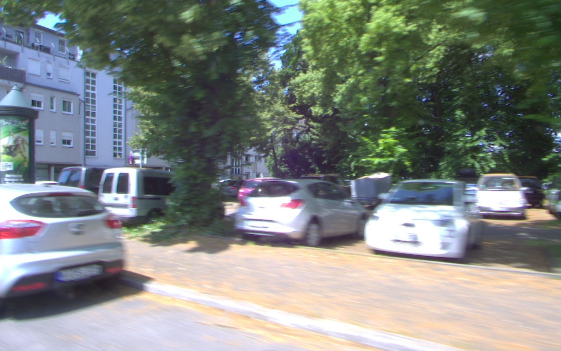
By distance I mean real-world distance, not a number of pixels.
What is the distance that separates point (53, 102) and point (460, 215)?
34.8 meters

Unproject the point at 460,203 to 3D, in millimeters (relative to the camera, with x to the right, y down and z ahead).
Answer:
(3335, 487, 6834)

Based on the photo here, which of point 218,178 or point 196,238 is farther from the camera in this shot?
point 218,178

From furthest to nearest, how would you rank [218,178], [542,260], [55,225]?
[218,178] → [542,260] → [55,225]

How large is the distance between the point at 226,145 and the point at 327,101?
22.9 m

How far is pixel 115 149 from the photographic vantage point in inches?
1485

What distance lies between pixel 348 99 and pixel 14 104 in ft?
54.9

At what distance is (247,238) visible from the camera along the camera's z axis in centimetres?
830

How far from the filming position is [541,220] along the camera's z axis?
13.1 meters

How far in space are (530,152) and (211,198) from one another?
103 feet

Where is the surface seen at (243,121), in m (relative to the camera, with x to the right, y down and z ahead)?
(-0.88, -1.24, 8.82)

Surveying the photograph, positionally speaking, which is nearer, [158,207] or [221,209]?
[158,207]

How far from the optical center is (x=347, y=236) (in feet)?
34.0

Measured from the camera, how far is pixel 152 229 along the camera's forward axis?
9445 millimetres

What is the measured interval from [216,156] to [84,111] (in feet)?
97.7

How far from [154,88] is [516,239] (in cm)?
986

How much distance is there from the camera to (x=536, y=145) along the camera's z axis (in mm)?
31653

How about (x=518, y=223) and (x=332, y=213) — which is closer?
(x=332, y=213)

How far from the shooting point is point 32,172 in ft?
54.9

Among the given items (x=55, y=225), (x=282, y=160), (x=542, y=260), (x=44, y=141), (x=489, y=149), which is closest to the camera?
(x=55, y=225)

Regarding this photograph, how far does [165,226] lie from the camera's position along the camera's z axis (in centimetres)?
945

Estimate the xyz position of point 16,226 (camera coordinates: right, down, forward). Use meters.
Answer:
(-2.92, 0.54, 4.10)

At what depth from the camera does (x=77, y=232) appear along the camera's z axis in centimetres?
451
